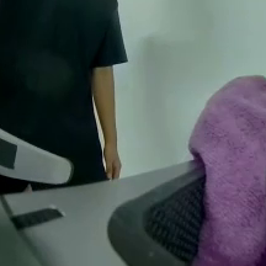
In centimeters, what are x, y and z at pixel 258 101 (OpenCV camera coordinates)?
(7.0, -1.5, 9.2)

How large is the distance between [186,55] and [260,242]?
0.747 metres

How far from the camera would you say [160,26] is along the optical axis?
785 mm

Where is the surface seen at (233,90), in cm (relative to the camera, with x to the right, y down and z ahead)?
(5.9, -2.4, 10.1)

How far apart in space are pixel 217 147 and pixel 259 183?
0.093 feet

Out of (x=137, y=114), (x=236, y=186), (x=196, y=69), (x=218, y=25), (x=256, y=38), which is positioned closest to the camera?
(x=236, y=186)

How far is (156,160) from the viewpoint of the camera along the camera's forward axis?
0.945 m

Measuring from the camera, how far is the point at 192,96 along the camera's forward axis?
73.2cm

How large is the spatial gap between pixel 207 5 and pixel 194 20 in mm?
86

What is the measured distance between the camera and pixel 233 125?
0.091m

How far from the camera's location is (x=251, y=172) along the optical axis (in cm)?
8.1

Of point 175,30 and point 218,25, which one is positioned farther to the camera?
point 175,30

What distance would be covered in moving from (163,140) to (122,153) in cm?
30.1

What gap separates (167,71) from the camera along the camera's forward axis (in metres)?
0.798

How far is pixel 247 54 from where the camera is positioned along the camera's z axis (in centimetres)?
52.8

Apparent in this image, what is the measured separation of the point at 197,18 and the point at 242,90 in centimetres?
71.5

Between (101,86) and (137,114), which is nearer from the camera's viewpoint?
(101,86)

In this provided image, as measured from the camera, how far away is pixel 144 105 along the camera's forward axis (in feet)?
3.049

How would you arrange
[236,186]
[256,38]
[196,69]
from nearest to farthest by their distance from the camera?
1. [236,186]
2. [256,38]
3. [196,69]

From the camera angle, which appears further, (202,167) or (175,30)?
(175,30)

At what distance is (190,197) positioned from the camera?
9.0cm

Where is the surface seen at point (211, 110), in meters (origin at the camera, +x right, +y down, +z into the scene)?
(0.044, -0.012, 0.103)

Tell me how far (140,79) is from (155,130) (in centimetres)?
24.9
